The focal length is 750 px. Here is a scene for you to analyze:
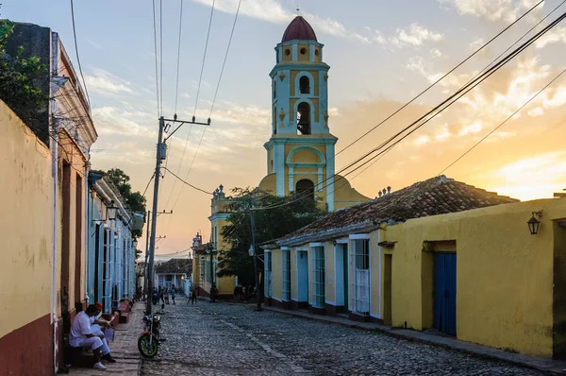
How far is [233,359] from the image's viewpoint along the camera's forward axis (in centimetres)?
1289

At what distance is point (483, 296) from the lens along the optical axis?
42.5 feet

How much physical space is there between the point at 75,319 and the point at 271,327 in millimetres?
11227

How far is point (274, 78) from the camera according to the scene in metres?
45.0

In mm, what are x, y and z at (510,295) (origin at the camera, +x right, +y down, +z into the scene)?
(3617, 1700, 11922)

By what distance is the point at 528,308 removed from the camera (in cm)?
1130

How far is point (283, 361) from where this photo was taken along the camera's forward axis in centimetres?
1255

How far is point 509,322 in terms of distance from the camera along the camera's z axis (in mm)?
11859

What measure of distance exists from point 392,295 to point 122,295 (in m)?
12.0

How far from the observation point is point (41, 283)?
8.48 meters

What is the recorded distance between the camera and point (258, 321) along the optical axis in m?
24.2

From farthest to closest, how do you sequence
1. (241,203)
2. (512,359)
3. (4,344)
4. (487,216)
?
(241,203)
(487,216)
(512,359)
(4,344)

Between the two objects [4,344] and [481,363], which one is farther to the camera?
[481,363]

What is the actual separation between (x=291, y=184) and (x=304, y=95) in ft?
18.0

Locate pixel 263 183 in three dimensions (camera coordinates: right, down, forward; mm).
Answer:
(-1180, -259, 45812)

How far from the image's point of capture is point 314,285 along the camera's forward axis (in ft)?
83.6

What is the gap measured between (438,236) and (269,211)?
2496cm

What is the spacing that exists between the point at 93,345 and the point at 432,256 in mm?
8029

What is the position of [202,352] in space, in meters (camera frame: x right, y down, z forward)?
(-1.50, 3.06, 13.97)

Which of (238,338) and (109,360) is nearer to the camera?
(109,360)

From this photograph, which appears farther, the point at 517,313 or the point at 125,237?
the point at 125,237

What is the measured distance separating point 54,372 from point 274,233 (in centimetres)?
2969

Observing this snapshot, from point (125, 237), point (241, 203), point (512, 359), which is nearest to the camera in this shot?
point (512, 359)
